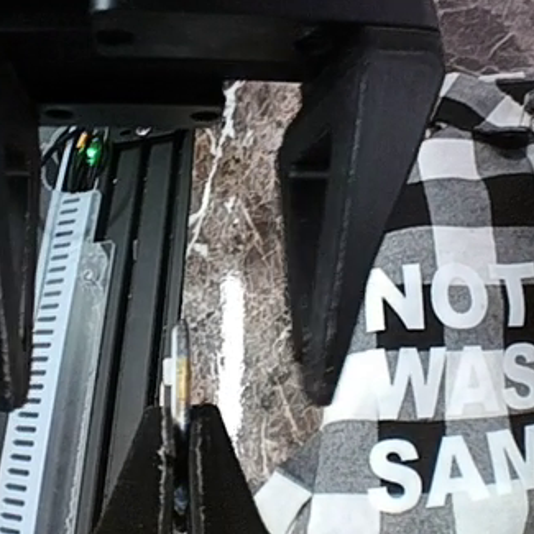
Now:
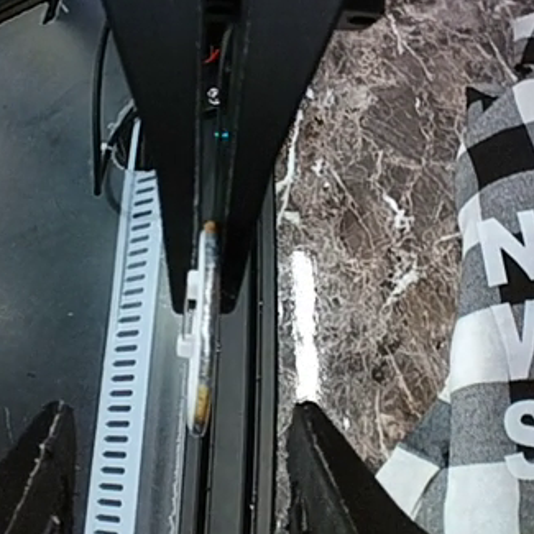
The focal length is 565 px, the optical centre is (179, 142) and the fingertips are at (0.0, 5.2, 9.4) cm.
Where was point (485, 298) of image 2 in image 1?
[362, 342]
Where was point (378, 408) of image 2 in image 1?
[264, 434]
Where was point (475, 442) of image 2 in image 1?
[339, 474]
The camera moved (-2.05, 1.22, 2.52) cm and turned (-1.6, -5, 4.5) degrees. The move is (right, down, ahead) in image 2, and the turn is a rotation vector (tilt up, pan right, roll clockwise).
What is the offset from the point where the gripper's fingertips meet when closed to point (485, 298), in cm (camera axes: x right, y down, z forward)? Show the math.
Same point in image 1: (362, 342)
Lens distortion: too large to triangulate
Depth by eye ≈ 22.8 cm
Right of the camera ≈ 14.1 cm
Down from the camera ≈ 7.2 cm
From the fingertips = (right, down, depth) − fingertips = (14.1, 7.2, 22.8) − (0.0, 5.2, 9.4) = (14.1, 2.0, 13.4) cm
Between the fingers? no
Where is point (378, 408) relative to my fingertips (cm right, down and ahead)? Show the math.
Same point in image 1: (264, 434)
Lens distortion: too large to triangulate
Depth by eye ≈ 27.5 cm
Right of the camera ≈ 11.0 cm
Down from the camera ≈ 14.7 cm
From the fingertips = (right, down, depth) − fingertips = (11.0, 14.7, 27.5) − (0.0, 5.2, 9.4) = (11.0, 9.5, 18.1) cm
Between the fingers? no
